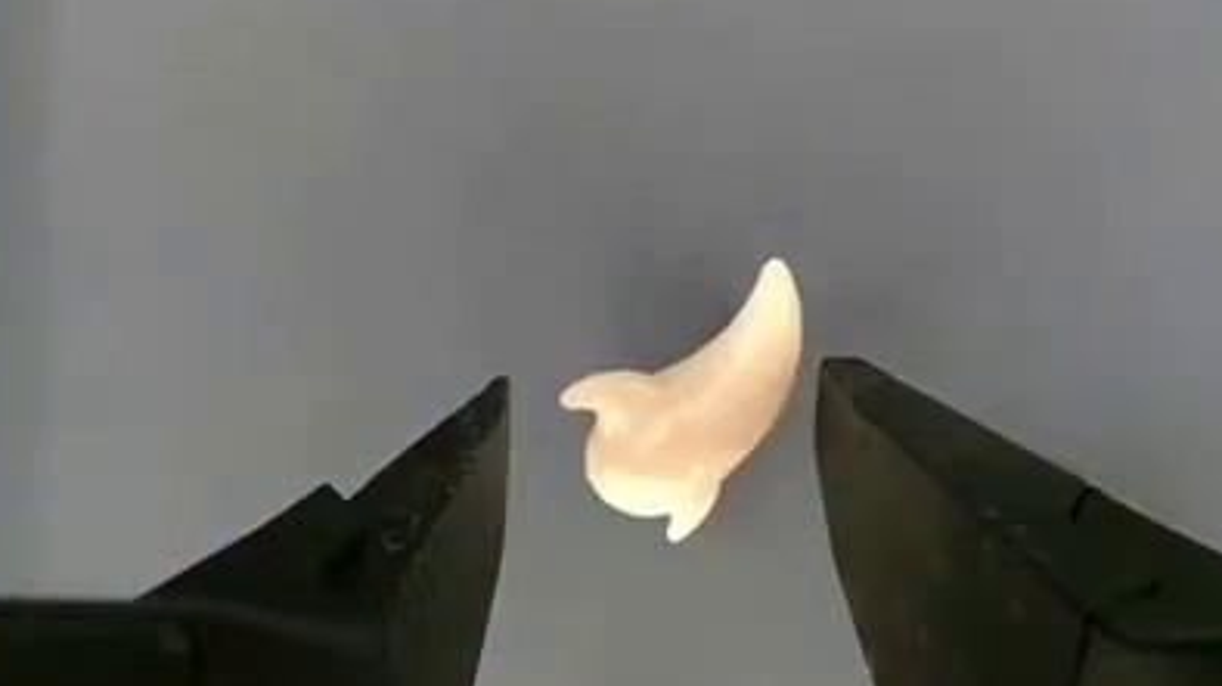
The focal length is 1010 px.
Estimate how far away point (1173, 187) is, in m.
0.109
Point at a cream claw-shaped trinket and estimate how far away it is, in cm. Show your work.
Position in the image: (686, 405)
Edges: (590, 485), (802, 351)
Size in pixels = sqrt((802 - 590)**2 + (485 - 351)**2) = 251 px
Physical size ~ 2.8 cm
Distance = focal length * physical size / size in pixels = 1010 * 2.8 / 251 = 11.3 cm
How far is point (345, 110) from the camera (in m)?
0.119
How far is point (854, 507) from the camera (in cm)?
10.2
